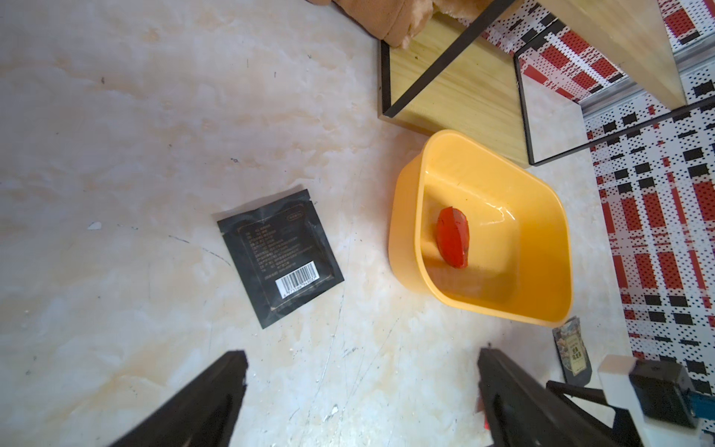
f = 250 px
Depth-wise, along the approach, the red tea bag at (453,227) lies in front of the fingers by 0.159 m.
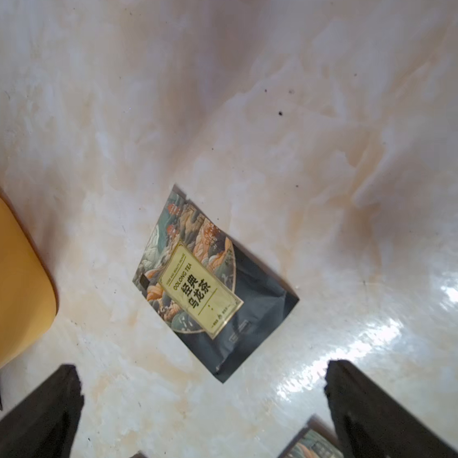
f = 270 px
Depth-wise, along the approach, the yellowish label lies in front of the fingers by 0.077 m.
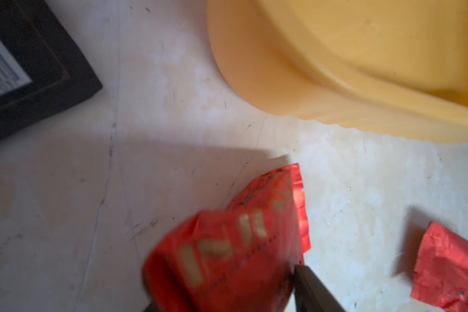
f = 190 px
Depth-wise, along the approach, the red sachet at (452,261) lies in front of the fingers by 0.039 m.
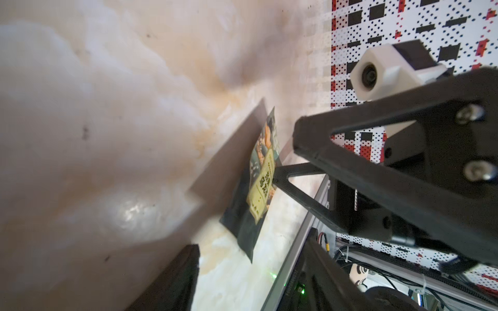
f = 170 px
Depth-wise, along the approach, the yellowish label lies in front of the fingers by 0.053 m.
